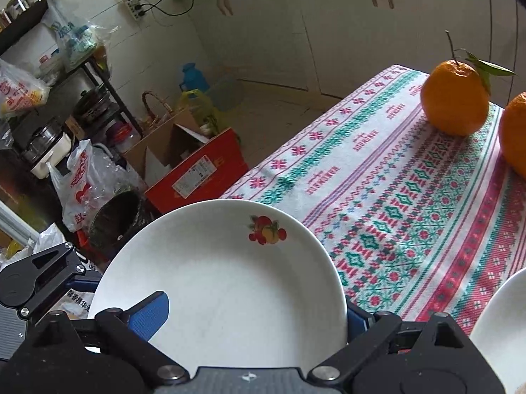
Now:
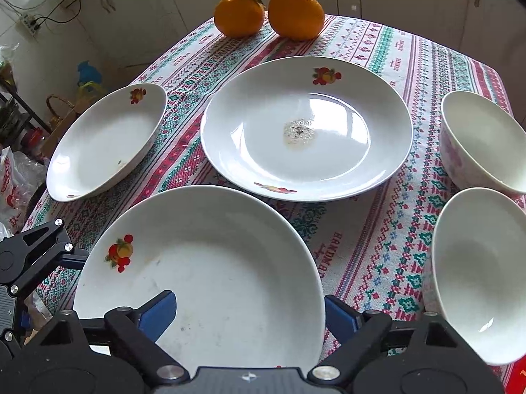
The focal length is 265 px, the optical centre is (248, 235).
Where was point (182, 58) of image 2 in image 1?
[367, 140]
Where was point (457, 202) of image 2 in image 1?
out of view
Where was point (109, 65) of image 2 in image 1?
[218, 74]
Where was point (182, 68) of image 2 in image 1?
[372, 164]
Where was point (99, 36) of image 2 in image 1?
[210, 39]
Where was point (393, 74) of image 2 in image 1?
out of view
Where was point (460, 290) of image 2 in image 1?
out of view
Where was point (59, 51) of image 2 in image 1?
[165, 45]
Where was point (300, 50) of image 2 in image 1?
out of view
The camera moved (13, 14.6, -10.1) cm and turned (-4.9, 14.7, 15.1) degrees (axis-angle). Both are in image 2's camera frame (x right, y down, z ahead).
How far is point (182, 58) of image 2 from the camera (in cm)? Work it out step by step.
Same point in image 1: (367, 140)
Lens distortion: too large to triangulate
Depth by eye: about 34.0 cm
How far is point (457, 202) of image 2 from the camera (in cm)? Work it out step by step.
Same point in image 1: out of view, so can't triangulate
Depth by eye: about 12.1 cm
